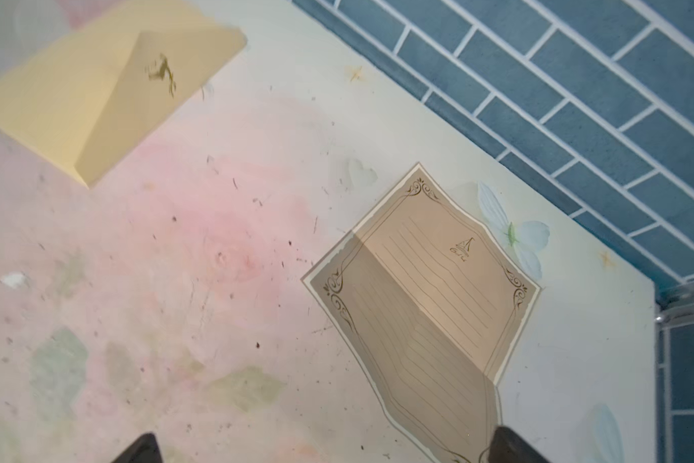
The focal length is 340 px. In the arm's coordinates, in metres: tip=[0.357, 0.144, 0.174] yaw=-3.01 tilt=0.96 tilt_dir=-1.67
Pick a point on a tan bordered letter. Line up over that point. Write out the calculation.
Tan bordered letter: at (431, 304)
Spot straight below the gripper: (243, 441)
Gap right in the image ≈ 0.165 m
Gap up in the image ≈ 0.106 m
Image right, in the arm's axes = (cos(yaw), sin(yaw)) = (cos(-3.01), sin(-3.01)) = (-0.991, -0.131)
Image up, in the arm's axes = (-sin(yaw), cos(yaw)) = (0.131, -0.991)
Move = gap right × image right + gap up × image up = 0.165 × (-0.991, -0.131) + 0.106 × (0.131, -0.991) = (-0.150, -0.127) m
Goal = tip + move = (0.357, 0.144) + (-0.150, -0.127) = (0.207, 0.017) m
Length of the move = √((-0.150)² + (-0.127)²) = 0.197 m
Lined up before moving (within 0.02 m)? 0.197 ≥ 0.02, so no
